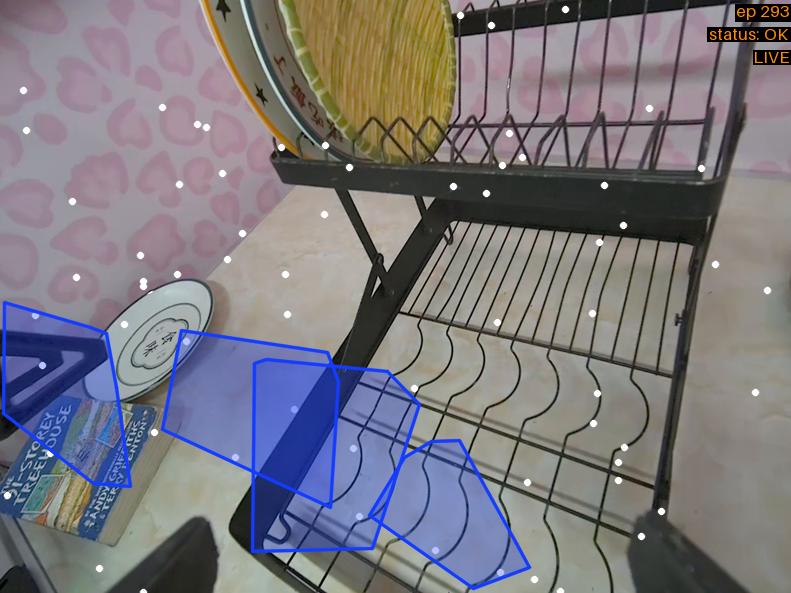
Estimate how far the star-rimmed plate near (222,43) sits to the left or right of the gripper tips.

10.0 centimeters left

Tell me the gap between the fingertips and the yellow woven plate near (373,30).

about 30.9 centimeters

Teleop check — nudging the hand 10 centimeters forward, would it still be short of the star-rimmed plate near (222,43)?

yes

